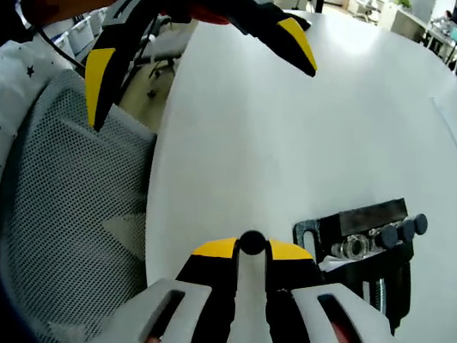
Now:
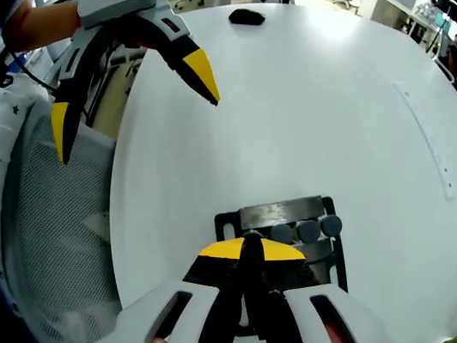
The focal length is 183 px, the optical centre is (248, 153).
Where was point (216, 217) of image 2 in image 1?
[296, 225]
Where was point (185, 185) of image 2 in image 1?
[253, 186]
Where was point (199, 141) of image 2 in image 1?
[266, 137]
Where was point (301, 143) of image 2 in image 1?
[369, 147]
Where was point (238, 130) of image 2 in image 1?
[308, 128]
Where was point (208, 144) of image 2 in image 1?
[277, 141]
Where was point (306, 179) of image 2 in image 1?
[377, 182]
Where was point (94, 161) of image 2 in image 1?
[126, 151]
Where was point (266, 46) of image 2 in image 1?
[317, 50]
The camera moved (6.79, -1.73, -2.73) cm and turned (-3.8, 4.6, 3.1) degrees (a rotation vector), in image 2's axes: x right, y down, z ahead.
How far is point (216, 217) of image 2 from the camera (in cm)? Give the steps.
In image 1: (296, 225)
Lens distortion: too large to triangulate
Depth by eye ≈ 19.0 cm
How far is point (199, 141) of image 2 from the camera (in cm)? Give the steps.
In image 1: (266, 137)
Lens distortion: small
Corrected for the turn = (266, 137) rotated by (3.8, -4.6, -3.1) degrees = (250, 124)
Parallax in x = 250 - 199 = 51 px
Pixels from centre = 250 - 248 = 2 px
Depth = (focal length * move right - pixels from centre * move ahead) / parallax = (183 * 6.79 - 2 * (-2.73)) / 51 = (1242.57 - (-5.46)) / 51 = 1248.03 / 51 = 24.5 cm
